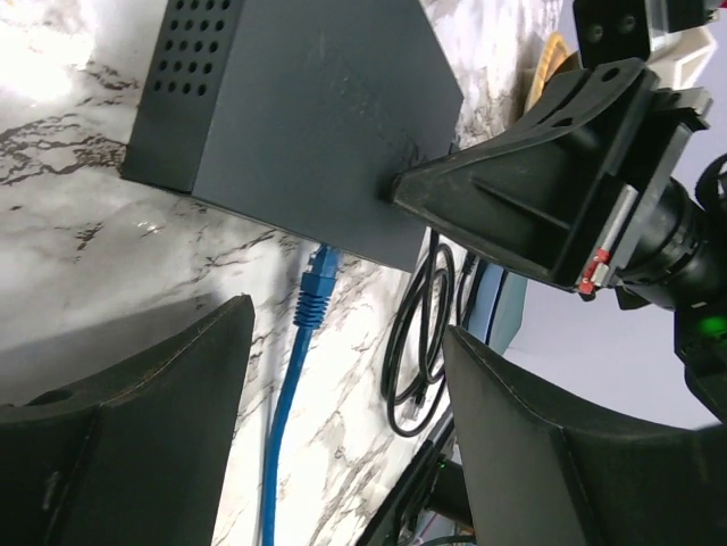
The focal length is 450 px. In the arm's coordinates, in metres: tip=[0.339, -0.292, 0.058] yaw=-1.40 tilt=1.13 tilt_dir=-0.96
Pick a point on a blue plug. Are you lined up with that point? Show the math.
Blue plug: pixel (317, 278)
Going straight down, the gripper lands at: (252, 305)
Gap right in the picture ≈ 0.019 m
Gap up in the picture ≈ 0.006 m
Picture right, in the arm's axes = (cos(yaw), sin(yaw)) = (cos(-1.40), sin(-1.40)) = (0.170, -0.985)
Picture up, in the arm's axes = (-sin(yaw), cos(yaw)) = (0.985, 0.170)
Move = gap right × picture right + gap up × picture up = 0.019 × (0.170, -0.985) + 0.006 × (0.985, 0.170) = (0.009, -0.018) m
Goal = tip + move = (0.339, -0.292) + (0.009, -0.018) = (0.348, -0.310) m
Distance to move = √(0.009² + (-0.018)²) = 0.02012 m
Lined up (within 0.02 m)? 0.02012 ≥ 0.02, so no
